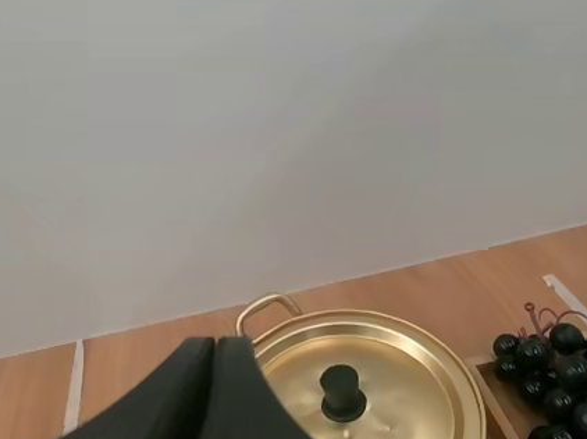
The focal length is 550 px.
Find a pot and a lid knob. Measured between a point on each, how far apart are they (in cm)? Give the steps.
Pot: at (372, 386), depth ~ 34.9 cm
Lid knob: at (344, 402), depth ~ 32.7 cm
Gap in the image plane ~ 2.1 cm
Depth gap = 34.9 - 32.7 = 2.2 cm
Total distance = sqrt(gap in the image plane**2 + depth gap**2) = sqrt(2.1**2 + 2.2**2) = 3.0 cm
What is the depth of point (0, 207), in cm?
45.4
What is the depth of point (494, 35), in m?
0.441
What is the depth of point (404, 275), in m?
0.551
